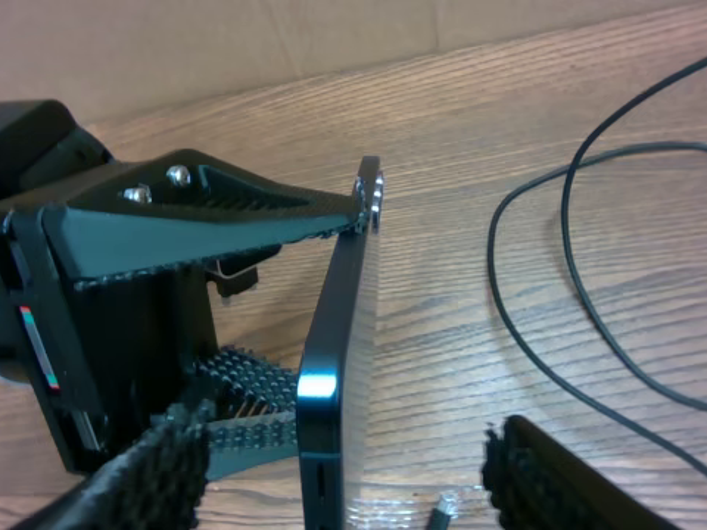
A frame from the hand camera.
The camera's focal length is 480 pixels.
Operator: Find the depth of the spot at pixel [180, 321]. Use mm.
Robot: 187 millimetres
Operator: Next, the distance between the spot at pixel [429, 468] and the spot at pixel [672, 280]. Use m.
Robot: 0.21 metres
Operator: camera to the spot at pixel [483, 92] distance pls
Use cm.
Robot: 43 centimetres
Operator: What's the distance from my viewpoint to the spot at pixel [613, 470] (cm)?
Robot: 29 centimetres
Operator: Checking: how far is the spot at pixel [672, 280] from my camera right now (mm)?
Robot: 325 millimetres
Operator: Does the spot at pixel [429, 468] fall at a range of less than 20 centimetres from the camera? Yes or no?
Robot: No
